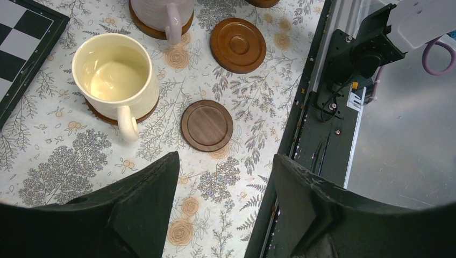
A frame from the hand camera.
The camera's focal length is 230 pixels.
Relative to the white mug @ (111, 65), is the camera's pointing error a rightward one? Yes
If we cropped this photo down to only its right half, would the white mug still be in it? No
